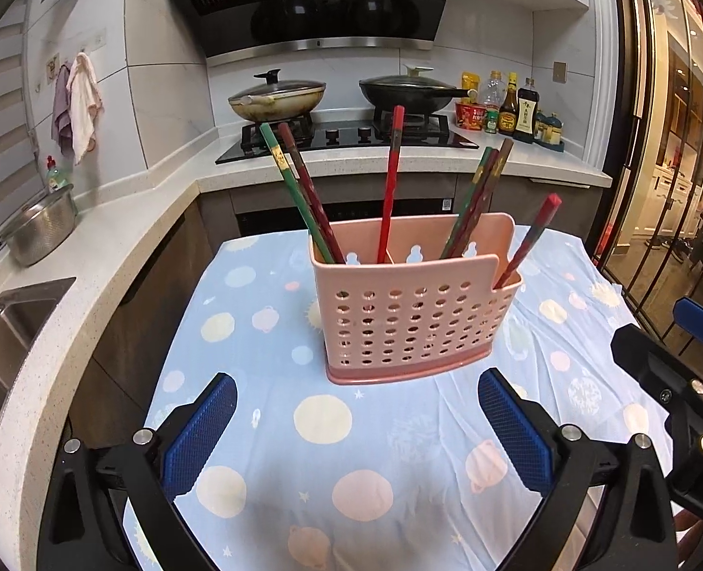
camera-to-pixel [391, 505] distance - 190 mm
nearest to cam (pixel [241, 364]|pixel [278, 521]) - pixel [278, 521]
measured depth of pixel [376, 204] - 754 mm
